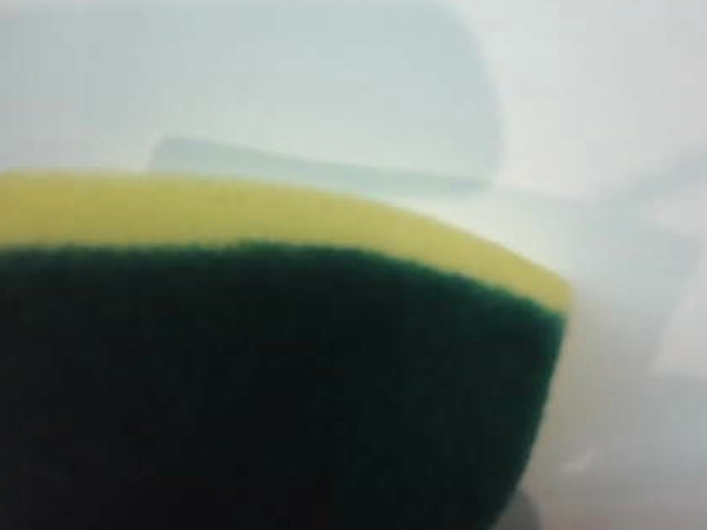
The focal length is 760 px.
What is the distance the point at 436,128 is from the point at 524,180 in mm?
14

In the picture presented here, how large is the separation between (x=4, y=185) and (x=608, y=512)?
0.339 ft

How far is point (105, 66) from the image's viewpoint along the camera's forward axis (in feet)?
0.39

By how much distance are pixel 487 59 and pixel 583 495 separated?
6.2 cm

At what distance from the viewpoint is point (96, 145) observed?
121 mm

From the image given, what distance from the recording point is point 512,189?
10.3cm

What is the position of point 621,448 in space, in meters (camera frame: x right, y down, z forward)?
(0.037, 0.025, 0.104)

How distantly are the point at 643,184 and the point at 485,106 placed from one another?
0.077 feet

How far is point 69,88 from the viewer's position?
4.73 inches

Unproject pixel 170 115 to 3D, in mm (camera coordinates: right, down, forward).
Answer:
(-27, -22, 116)

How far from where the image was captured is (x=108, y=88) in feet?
0.39

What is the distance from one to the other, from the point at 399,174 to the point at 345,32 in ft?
0.07

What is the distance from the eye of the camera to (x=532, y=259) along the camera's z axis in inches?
4.09

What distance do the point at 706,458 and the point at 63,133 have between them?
0.343 ft

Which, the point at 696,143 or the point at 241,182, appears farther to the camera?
the point at 241,182

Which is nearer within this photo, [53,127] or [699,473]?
[699,473]

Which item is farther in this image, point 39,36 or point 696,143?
point 39,36

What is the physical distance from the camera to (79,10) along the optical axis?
0.12 meters

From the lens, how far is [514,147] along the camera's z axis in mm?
102

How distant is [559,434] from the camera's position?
0.348ft

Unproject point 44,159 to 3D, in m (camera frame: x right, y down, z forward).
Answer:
(-0.047, -0.017, 0.124)
